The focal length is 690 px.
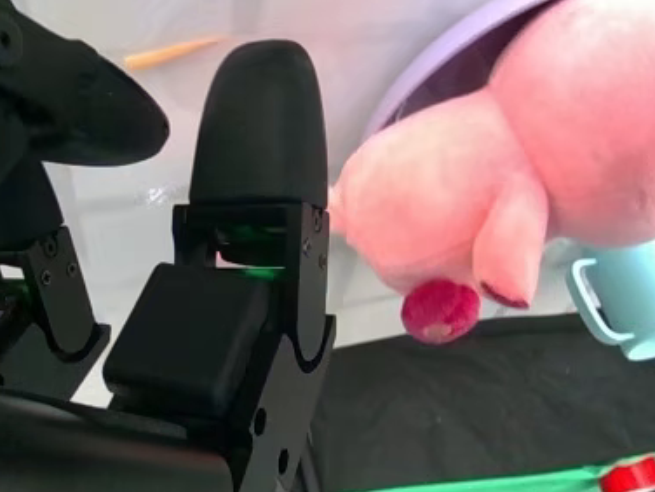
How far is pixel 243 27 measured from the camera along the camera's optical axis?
28.4 cm

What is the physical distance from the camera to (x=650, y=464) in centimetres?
107.6

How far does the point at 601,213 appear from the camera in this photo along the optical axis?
29.2 cm

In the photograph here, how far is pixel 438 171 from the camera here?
0.958 ft

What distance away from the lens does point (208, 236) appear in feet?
0.436

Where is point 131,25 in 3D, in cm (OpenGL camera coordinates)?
(-7.5, 8.5, -26.4)

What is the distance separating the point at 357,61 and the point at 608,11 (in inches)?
4.06

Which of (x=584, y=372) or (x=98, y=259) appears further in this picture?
(x=584, y=372)

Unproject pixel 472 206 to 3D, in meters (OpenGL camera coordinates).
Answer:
(0.059, 0.015, -0.290)

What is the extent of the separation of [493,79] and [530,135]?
0.036m

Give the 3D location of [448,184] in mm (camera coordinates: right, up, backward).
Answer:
(49, 25, -291)

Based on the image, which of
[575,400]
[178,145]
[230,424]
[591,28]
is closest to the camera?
[230,424]

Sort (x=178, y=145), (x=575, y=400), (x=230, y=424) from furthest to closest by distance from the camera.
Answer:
(x=575, y=400), (x=178, y=145), (x=230, y=424)

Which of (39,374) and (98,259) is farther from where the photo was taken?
(98,259)

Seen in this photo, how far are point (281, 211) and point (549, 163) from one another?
19.2cm

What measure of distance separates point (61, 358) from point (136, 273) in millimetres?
290

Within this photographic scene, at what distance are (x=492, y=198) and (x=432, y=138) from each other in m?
0.035

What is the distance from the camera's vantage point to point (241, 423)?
0.107 metres

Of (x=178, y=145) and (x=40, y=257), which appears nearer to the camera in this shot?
(x=40, y=257)

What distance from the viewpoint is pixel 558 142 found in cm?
28.1

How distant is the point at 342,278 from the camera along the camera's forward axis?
50.9 cm

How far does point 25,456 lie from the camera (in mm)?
63
